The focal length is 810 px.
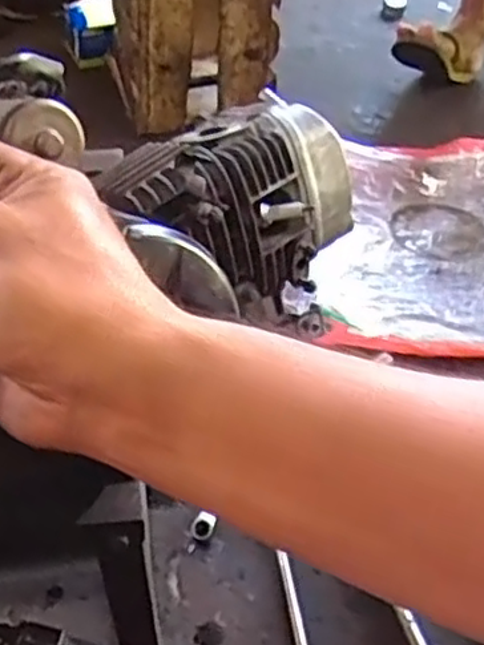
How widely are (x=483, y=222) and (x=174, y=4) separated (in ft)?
1.744

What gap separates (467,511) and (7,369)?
0.489 ft

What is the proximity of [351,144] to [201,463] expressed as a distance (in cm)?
96.5

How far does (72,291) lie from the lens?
253 millimetres

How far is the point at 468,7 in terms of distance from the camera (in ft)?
4.426

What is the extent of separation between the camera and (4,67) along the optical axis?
1.418ft

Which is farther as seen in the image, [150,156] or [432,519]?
[150,156]

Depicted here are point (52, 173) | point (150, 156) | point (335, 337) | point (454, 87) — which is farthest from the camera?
point (454, 87)

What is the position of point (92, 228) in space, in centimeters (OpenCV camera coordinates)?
(-5.1, -3.2, 27.4)

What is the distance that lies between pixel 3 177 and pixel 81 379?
0.293ft

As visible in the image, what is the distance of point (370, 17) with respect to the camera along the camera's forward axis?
63.38 inches

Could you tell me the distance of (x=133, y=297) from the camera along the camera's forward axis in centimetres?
26.3

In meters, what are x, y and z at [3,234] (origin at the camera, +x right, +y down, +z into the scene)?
(-0.077, -0.028, 0.256)

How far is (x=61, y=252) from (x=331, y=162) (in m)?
0.360

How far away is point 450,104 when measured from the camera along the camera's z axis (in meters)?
1.404

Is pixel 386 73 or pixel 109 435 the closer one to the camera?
pixel 109 435

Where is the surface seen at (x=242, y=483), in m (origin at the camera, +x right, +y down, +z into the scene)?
(0.000, 0.050, 0.262)

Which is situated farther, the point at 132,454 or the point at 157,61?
the point at 157,61

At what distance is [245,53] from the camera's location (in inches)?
48.31

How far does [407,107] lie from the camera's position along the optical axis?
1.407 m

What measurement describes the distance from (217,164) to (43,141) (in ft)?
0.410

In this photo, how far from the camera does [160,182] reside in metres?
0.506

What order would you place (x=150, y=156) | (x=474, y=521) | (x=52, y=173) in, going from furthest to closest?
(x=150, y=156), (x=52, y=173), (x=474, y=521)
